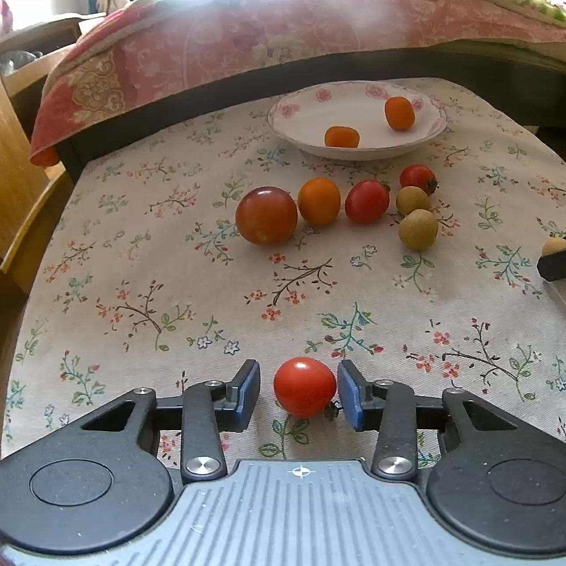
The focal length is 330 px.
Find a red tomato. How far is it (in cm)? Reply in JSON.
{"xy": [304, 386], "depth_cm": 14.0}
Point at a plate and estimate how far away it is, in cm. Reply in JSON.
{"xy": [302, 109], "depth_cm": 33.2}
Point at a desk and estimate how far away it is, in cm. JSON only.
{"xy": [171, 270], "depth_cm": 22.8}
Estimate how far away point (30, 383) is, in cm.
17.5
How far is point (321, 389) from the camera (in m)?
0.141
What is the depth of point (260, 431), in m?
0.154
